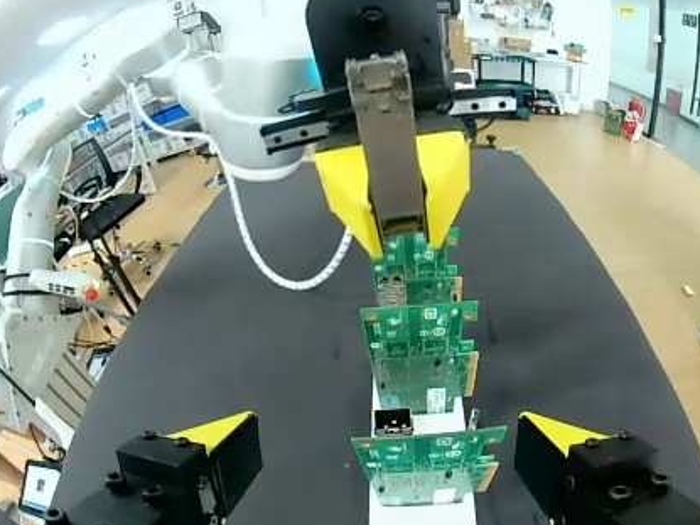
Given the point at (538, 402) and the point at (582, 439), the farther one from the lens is the point at (538, 402).
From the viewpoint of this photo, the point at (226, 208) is 70.6cm away.
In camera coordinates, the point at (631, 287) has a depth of 124.8cm.
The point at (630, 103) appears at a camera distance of 271.5cm.
